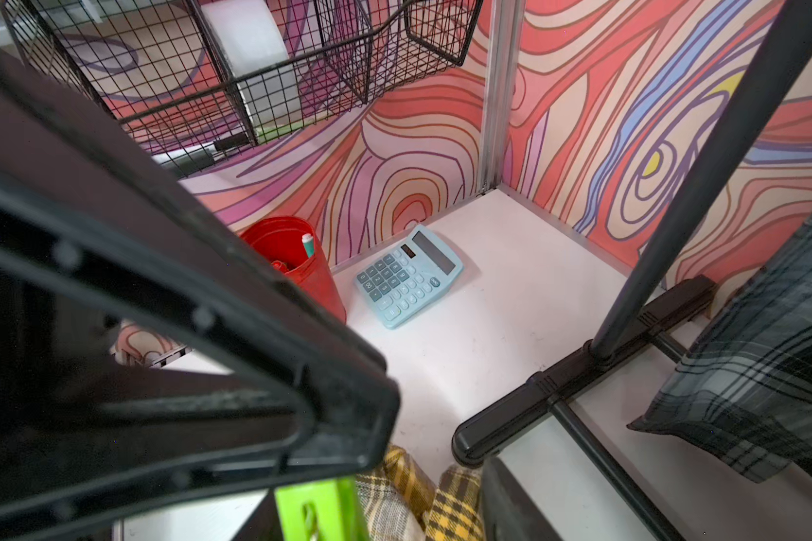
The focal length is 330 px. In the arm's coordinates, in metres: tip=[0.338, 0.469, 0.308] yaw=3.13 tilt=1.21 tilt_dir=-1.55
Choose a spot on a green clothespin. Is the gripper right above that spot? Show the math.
Green clothespin: pixel (322, 529)
Going straight down, the gripper lands at: (415, 478)
Gap right in the image ≈ -0.016 m
Gap up in the image ≈ -0.017 m
Image right, in the arm's axes = (cos(yaw), sin(yaw)) = (cos(3.13), sin(3.13)) = (-1.000, 0.012)
Image up, in the arm's axes = (-sin(yaw), cos(yaw)) = (-0.012, -1.000)
Move = gap right × image right + gap up × image up = -0.016 × (-1.000, 0.012) + (-0.017) × (-0.012, -1.000) = (0.016, 0.017) m
Target = tip + move = (0.338, 0.469) + (0.016, 0.017) = (0.354, 0.486) m
Length of the move = √(0.016² + 0.017²) = 0.023 m
Lined up (within 0.02 m)? 0.023 ≥ 0.02, so no
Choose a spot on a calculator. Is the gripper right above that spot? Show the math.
Calculator: pixel (409, 276)
Going straight down, the gripper lands at: (415, 478)
Gap right in the image ≈ -0.011 m
Gap up in the image ≈ 0.336 m
Image right, in the arm's axes = (cos(yaw), sin(yaw)) = (cos(3.13), sin(3.13)) = (-1.000, 0.012)
Image up, in the arm's axes = (-sin(yaw), cos(yaw)) = (-0.012, -1.000)
Move = gap right × image right + gap up × image up = -0.011 × (-1.000, 0.012) + 0.336 × (-0.012, -1.000) = (0.007, -0.336) m
Target = tip + move = (0.338, 0.469) + (0.007, -0.336) = (0.345, 0.133) m
Length of the move = √(0.007² + (-0.336)²) = 0.336 m
Lined up (within 0.02 m)? 0.336 ≥ 0.02, so no
